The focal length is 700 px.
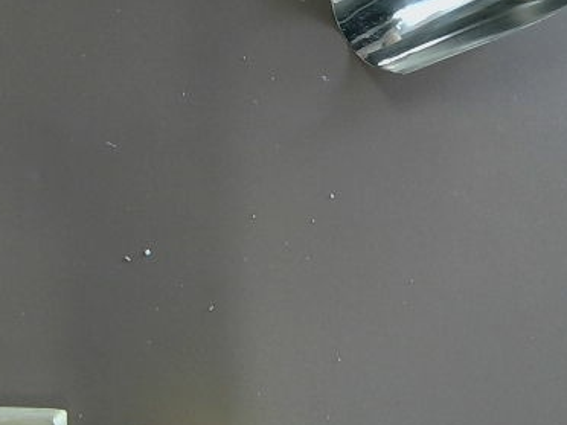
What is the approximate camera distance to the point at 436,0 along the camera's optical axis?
344 millimetres

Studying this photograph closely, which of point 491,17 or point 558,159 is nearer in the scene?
point 491,17

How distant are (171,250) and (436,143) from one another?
0.502ft

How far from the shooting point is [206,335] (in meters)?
0.385

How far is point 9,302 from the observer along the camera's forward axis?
15.36 inches

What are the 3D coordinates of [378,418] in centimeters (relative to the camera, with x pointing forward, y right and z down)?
(38.3, 5.1, 11.0)

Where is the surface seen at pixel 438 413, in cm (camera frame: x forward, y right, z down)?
(38.1, 8.3, 10.7)

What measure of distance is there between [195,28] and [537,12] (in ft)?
0.578

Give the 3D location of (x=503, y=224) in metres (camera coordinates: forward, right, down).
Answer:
(0.373, 0.118, 0.007)

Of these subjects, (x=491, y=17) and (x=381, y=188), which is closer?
(x=491, y=17)

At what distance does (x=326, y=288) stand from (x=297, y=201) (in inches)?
1.93

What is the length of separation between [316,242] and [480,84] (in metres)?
0.122

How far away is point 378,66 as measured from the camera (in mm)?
365

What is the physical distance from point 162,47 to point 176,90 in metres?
0.024

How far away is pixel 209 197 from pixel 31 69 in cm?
11.8

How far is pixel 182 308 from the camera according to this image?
38.5 centimetres

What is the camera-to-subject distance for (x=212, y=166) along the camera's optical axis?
1.244ft

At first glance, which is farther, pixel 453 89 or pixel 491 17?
pixel 453 89

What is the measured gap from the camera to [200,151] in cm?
37.9

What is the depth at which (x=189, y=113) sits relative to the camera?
0.378 meters

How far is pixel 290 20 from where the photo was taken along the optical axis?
372 millimetres
